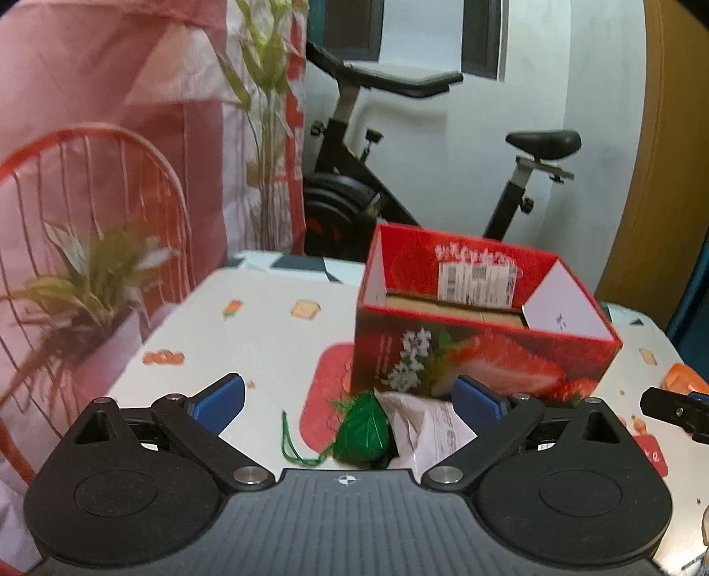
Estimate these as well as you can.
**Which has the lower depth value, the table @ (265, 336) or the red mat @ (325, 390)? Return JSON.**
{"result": "red mat"}

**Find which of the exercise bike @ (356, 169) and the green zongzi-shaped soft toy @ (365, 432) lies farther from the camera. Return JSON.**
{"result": "exercise bike"}

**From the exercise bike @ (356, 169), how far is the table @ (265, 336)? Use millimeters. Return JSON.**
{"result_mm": 711}

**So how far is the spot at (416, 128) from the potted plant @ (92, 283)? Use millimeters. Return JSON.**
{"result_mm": 1175}

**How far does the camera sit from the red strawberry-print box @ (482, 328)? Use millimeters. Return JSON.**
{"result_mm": 295}

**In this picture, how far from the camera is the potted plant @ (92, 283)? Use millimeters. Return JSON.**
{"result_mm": 296}

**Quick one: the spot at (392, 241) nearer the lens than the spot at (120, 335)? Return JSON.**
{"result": false}

